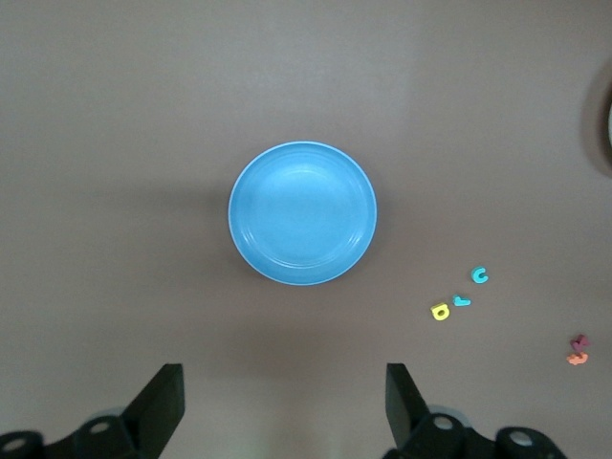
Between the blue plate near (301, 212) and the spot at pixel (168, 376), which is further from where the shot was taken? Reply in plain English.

The blue plate near (301, 212) is further away.

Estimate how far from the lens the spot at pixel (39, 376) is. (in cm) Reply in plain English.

About 56.1cm from the camera.

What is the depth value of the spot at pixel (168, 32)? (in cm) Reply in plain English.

About 44.3cm.

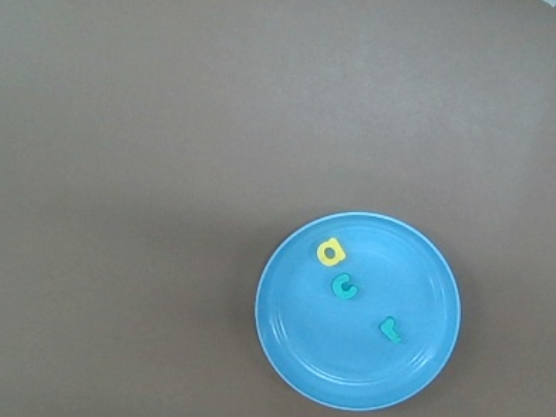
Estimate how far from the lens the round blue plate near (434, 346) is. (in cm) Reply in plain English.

About 52.9cm from the camera.

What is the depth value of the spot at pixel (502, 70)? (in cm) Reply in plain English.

About 50.6cm.

